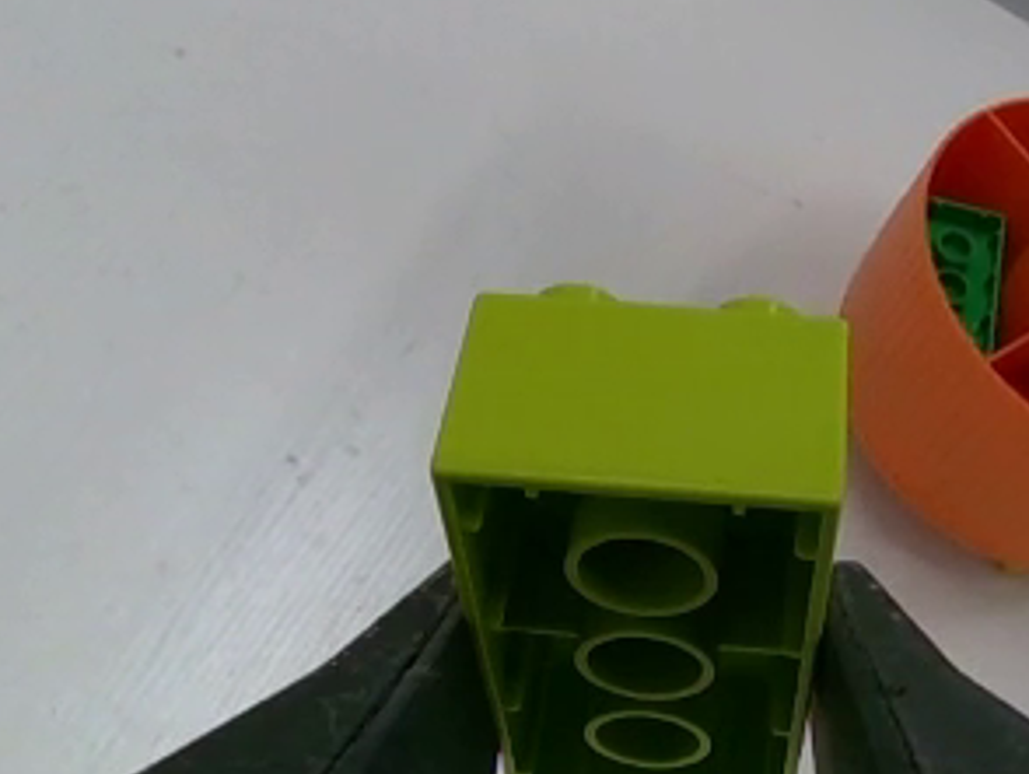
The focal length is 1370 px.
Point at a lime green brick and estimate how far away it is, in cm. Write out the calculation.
Position in the image: (642, 457)
Endpoints: (450, 538), (826, 568)
Size in the image = √((826 − 450)² + (568 − 538)²) = 377 px
True size ≈ 3.1 cm
Distance from the camera = focal length × true size / size in the image = 1370 × 3.1 / 377 = 11.3 cm
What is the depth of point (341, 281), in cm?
45.7
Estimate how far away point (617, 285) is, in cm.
49.3
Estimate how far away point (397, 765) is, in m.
0.096
